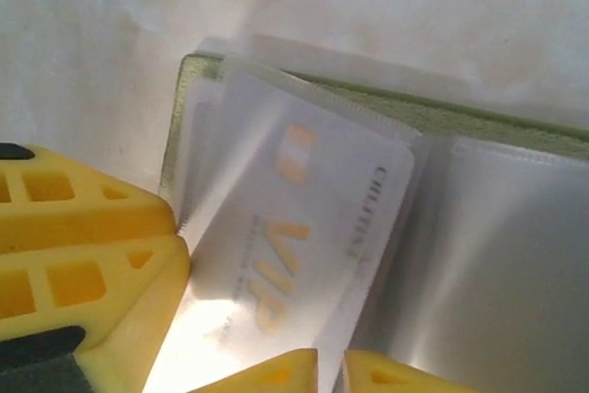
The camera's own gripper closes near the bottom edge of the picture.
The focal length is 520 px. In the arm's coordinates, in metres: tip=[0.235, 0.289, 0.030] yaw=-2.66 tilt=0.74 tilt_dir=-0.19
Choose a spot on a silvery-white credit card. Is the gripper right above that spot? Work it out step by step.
Silvery-white credit card: pixel (306, 174)
Going straight down, the gripper lands at: (370, 354)
Gap right in the picture ≈ -0.011 m
Gap up in the picture ≈ 0.036 m
Picture right, in the arm's axes = (cos(yaw), sin(yaw)) = (cos(-2.66), sin(-2.66)) = (-0.886, -0.463)
Picture up, in the arm's axes = (-sin(yaw), cos(yaw)) = (0.463, -0.886)
Move = gap right × picture right + gap up × picture up = -0.011 × (-0.886, -0.463) + 0.036 × (0.463, -0.886) = (0.026, -0.027) m
New position = tip + move = (0.235, 0.289) + (0.026, -0.027) = (0.261, 0.262) m
Distance to move = √(0.026² + (-0.027)²) = 0.037 m
Lined up (within 0.02 m)? 0.037 ≥ 0.02, so no
